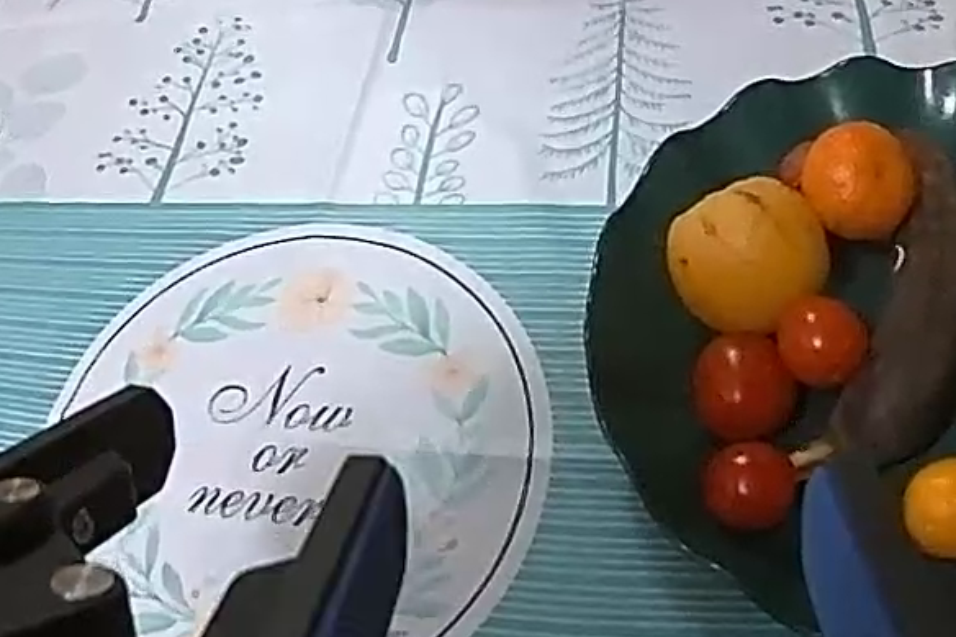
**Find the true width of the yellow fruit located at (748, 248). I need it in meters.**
For the yellow fruit located at (748, 248), the width is 0.051 m.

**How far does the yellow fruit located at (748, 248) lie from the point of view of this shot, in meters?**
The camera sees the yellow fruit located at (748, 248) at a depth of 0.312 m.

